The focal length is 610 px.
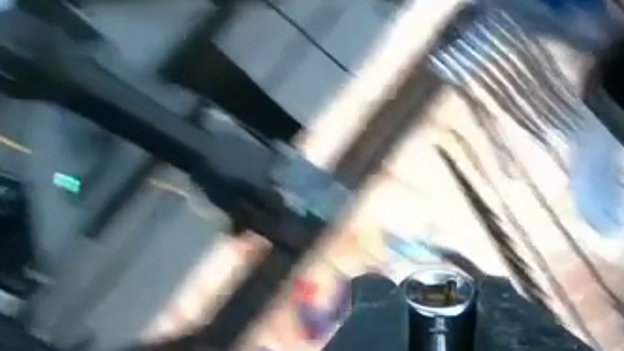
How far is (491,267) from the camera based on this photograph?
1.870 ft

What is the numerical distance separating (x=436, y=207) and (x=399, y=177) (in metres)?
0.086

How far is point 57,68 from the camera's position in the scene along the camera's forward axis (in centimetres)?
57.4

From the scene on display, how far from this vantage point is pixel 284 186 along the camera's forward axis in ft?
2.683

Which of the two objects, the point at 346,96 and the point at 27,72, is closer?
the point at 27,72

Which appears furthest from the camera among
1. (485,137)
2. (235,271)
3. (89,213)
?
(89,213)

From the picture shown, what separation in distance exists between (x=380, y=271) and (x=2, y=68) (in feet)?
1.346

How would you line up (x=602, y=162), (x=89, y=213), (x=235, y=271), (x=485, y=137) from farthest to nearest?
(x=89, y=213)
(x=235, y=271)
(x=485, y=137)
(x=602, y=162)

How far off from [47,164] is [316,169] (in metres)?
0.659

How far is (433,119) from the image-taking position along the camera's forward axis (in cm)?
75.0

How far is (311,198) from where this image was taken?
2.572 feet

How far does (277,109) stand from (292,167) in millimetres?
249

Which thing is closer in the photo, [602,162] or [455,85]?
[602,162]

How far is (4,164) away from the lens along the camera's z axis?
3.036 meters

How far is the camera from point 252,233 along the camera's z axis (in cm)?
71.7

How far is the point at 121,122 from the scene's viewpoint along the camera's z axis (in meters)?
0.623

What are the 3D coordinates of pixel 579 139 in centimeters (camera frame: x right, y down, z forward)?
(26.7, -3.6, 58.2)

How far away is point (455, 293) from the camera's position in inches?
3.73

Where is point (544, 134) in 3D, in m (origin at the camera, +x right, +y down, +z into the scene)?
(0.244, -0.044, 0.618)

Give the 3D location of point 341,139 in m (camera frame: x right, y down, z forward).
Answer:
(0.043, -0.049, 0.853)

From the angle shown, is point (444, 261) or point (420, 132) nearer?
point (444, 261)

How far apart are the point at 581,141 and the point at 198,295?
55.6 centimetres

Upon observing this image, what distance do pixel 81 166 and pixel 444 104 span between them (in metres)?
0.633
